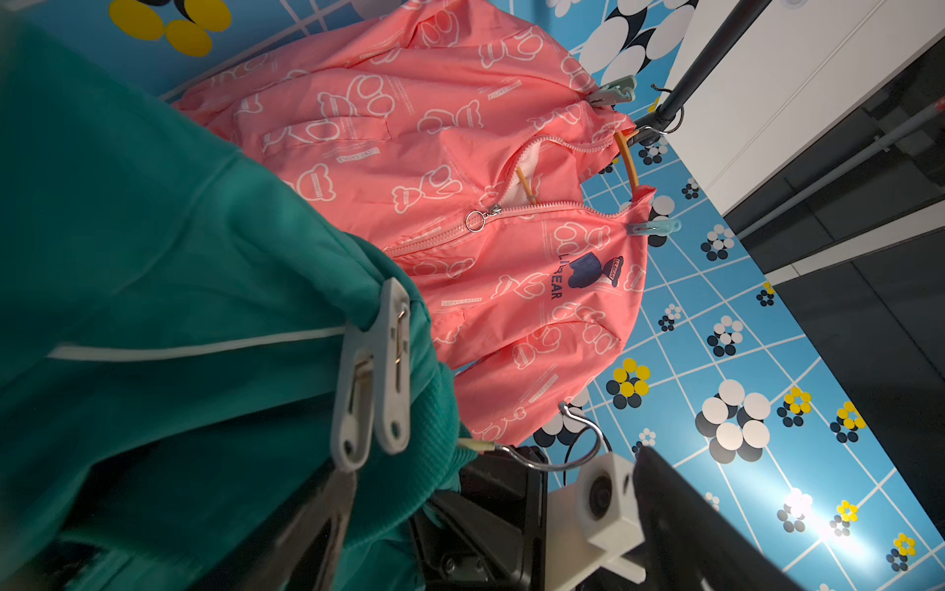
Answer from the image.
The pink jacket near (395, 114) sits 12.3 inches from the gripper's fingertips.
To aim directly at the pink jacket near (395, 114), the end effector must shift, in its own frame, up.
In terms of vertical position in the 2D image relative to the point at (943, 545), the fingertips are further up.
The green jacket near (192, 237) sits 3.9 inches from the gripper's fingertips.
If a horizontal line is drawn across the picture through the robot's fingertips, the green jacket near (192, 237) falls above it.
